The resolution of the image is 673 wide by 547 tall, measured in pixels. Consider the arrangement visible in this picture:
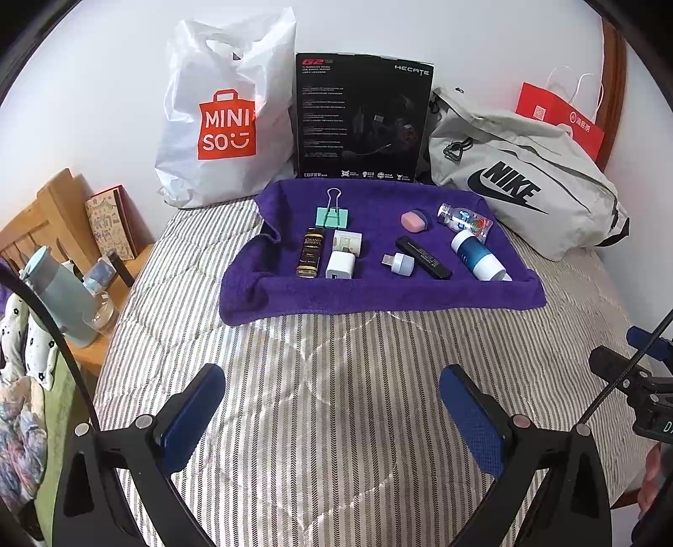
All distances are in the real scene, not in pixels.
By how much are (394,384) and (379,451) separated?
0.203ft

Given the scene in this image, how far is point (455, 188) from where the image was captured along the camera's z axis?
0.393m

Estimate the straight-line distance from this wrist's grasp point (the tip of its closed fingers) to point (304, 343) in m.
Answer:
0.113

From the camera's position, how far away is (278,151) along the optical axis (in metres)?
0.354

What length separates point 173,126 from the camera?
0.902 ft

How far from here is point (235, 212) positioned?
37.5 centimetres

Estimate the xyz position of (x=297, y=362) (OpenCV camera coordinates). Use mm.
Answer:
(-32, 64, 228)

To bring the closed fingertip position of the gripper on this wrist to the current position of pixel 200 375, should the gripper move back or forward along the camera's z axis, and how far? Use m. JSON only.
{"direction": "back", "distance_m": 0.040}

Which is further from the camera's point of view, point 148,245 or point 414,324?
point 148,245

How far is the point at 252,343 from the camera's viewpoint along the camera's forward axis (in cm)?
23.9

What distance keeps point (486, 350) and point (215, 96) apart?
451 millimetres

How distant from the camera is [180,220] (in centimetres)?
37.1

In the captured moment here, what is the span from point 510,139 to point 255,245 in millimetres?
434

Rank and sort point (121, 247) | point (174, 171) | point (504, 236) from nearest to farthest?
point (504, 236), point (174, 171), point (121, 247)

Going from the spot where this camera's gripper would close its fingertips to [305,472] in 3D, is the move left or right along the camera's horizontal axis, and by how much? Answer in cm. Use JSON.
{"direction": "left", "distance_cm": 2.1}

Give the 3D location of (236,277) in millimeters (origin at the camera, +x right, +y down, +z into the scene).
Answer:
(-90, -13, 230)

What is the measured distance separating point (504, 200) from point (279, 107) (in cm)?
36.9

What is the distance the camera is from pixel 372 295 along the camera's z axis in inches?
9.58

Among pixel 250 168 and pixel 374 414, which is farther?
pixel 250 168

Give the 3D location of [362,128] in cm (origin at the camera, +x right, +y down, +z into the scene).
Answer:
(4.7, -26.0, 35.2)

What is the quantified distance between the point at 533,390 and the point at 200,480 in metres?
0.331

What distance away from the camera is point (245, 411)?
0.641 feet

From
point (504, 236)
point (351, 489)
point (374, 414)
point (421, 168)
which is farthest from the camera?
point (421, 168)

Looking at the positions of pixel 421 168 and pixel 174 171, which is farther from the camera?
pixel 421 168

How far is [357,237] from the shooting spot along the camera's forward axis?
0.943 feet

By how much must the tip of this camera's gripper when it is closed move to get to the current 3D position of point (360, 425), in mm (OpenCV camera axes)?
(23, 74, 61)

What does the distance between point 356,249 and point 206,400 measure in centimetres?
23.4
